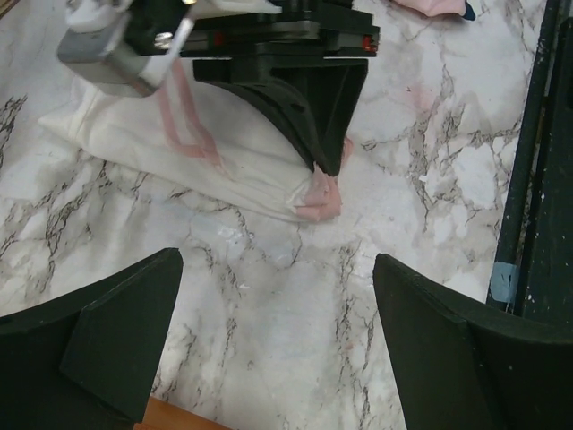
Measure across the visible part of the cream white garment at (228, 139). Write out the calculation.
True span: about 19.9 cm
Edges: (73, 85), (322, 172)
Span in pixels = sqrt((322 - 73)^2 + (172 - 85)^2) = 264 px
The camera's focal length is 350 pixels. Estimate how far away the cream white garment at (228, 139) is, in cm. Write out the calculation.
Depth = focal length * true span / span in pixels = 350 * 19.9 / 264 = 26.4 cm
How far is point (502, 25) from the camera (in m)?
0.34
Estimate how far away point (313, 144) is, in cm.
22.5
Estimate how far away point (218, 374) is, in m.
0.23
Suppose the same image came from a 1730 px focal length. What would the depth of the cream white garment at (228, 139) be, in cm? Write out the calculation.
Depth = focal length * true span / span in pixels = 1730 * 19.9 / 264 = 130.4 cm
